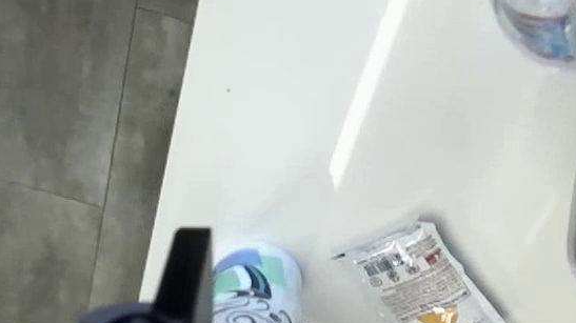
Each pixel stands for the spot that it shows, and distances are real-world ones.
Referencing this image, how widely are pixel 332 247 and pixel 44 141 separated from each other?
1.19m

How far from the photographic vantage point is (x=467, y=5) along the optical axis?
1.341 feet

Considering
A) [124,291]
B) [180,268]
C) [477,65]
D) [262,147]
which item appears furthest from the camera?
[124,291]

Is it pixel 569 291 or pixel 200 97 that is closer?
pixel 200 97

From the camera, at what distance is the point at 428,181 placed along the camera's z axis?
18.39 inches

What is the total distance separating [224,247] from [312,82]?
0.14 m

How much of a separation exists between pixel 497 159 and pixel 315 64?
12.1 cm

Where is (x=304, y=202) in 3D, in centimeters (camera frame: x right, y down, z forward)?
(1.0, 2.6, 48.6)

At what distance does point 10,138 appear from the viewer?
5.130 feet

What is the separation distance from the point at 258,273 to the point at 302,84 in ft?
0.40

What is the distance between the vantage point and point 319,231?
49.6 cm

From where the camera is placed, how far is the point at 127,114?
59.24 inches

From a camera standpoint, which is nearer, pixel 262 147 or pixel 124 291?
pixel 262 147

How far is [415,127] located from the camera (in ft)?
1.48

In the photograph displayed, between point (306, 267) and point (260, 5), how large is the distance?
0.18 m

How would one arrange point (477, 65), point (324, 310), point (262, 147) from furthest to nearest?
point (324, 310) → point (262, 147) → point (477, 65)

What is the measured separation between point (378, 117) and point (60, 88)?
1.16 m

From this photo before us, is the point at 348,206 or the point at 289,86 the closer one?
the point at 289,86

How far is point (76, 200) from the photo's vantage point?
1628mm

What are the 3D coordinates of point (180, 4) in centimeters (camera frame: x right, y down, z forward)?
(-19.2, -27.9, 137.8)

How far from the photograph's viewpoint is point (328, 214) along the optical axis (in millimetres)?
489

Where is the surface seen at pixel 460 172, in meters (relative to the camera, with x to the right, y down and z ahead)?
(0.102, 0.006, 0.461)

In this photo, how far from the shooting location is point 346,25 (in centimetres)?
42.4
